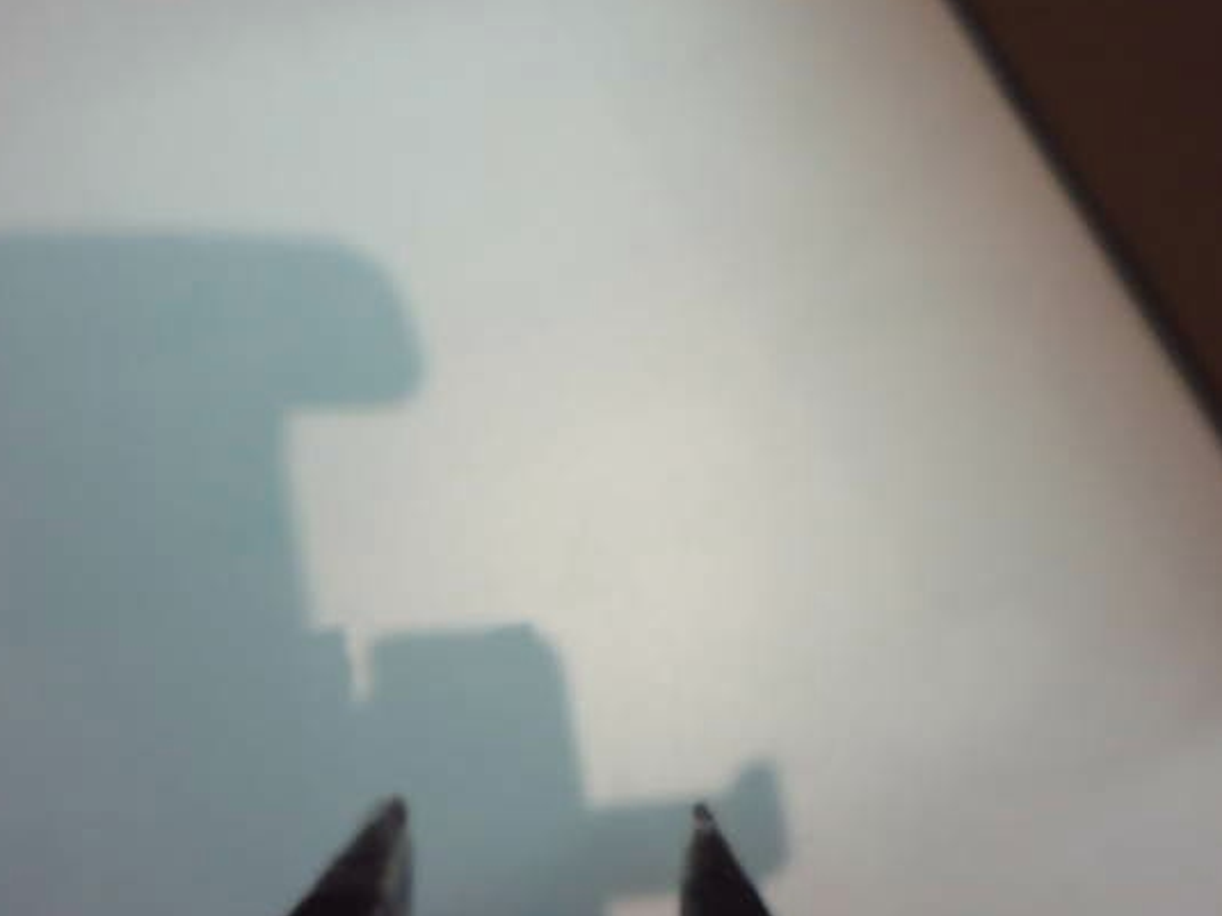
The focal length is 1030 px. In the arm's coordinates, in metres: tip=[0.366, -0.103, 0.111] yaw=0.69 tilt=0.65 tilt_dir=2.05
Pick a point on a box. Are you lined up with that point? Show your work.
Box: pixel (1182, 156)
Where the gripper would land, going straight down: (517, 712)
Offset right in the picture ≈ 0.100 m
Offset up in the picture ≈ 0.091 m
Picture right, in the arm's axes = (cos(yaw), sin(yaw)) = (cos(0.69), sin(0.69)) = (0.771, 0.637)
Picture up, in the arm's axes = (-sin(yaw), cos(yaw)) = (-0.637, 0.771)
Move = offset right × picture right + offset up × picture up = 0.100 × (0.771, 0.637) + 0.091 × (-0.637, 0.771) = (0.019, 0.134) m
New position = tip + move = (0.366, -0.103) + (0.019, 0.134) = (0.385, 0.031) m
Distance to move = √(0.019² + 0.134²) = 0.135 m
Lined up (within 0.02 m)? 0.135 ≥ 0.02, so no
